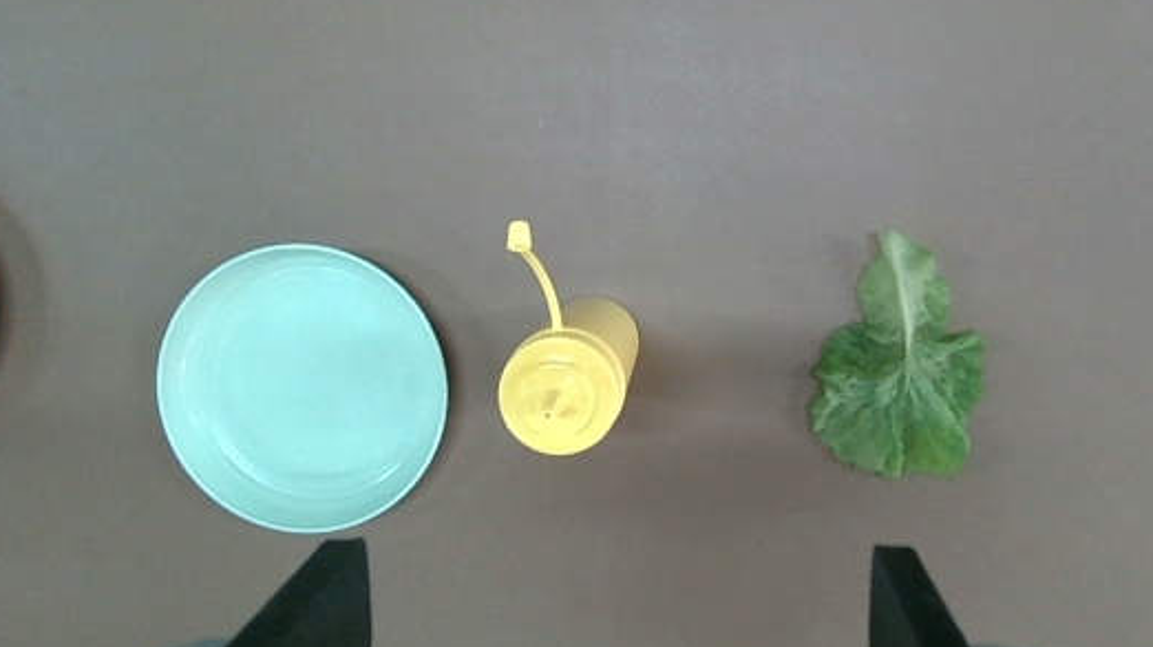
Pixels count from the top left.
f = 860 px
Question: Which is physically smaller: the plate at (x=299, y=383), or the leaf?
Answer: the leaf

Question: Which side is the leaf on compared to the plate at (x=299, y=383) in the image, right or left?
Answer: right

